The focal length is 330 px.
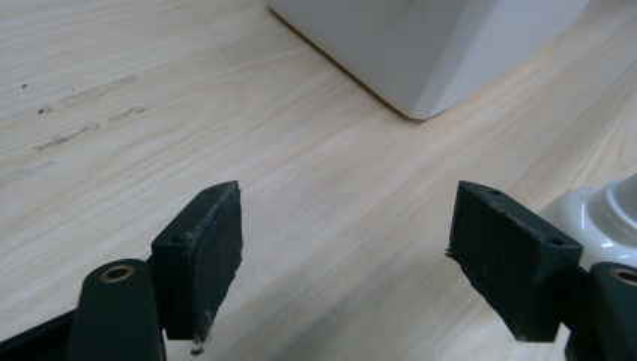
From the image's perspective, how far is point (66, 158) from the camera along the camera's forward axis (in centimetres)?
15.1

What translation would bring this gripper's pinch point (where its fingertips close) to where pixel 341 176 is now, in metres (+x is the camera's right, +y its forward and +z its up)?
(0.002, 0.051, 0.010)

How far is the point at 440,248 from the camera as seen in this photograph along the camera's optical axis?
0.489 ft

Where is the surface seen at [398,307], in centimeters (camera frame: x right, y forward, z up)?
(3.2, 13.2, -5.1)

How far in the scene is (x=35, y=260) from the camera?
124mm

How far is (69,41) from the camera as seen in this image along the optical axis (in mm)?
198

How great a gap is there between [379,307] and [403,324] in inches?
0.43

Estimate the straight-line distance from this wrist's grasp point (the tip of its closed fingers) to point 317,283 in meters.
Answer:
0.041

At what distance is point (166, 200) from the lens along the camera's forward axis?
14.6 cm

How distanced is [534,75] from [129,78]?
0.274 metres

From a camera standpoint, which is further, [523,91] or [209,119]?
[523,91]

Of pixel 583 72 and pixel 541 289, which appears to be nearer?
pixel 541 289

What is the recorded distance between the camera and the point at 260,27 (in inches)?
9.05

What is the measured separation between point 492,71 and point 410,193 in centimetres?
9.7

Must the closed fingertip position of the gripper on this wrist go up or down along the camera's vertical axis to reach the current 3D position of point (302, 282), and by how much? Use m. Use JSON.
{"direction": "down", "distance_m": 0.034}

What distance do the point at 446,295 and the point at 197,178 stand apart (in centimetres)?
12.3

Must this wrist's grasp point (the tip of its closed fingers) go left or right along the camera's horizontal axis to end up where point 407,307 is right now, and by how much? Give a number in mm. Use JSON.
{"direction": "right", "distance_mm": 27}

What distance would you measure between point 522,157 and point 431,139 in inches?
2.16

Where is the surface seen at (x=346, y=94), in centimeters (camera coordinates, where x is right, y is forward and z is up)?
(1.7, 20.1, 5.4)

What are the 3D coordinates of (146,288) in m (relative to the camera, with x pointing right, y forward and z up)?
(-0.032, 0.060, -0.020)

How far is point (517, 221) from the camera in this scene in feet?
0.239

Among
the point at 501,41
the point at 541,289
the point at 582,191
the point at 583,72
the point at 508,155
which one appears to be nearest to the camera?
the point at 541,289

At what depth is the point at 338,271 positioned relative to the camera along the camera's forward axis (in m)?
0.137

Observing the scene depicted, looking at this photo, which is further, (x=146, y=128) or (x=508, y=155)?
(x=508, y=155)

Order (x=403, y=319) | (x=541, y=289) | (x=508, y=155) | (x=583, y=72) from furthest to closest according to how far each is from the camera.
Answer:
1. (x=583, y=72)
2. (x=508, y=155)
3. (x=403, y=319)
4. (x=541, y=289)

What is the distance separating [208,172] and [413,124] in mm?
119

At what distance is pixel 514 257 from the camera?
0.239 feet
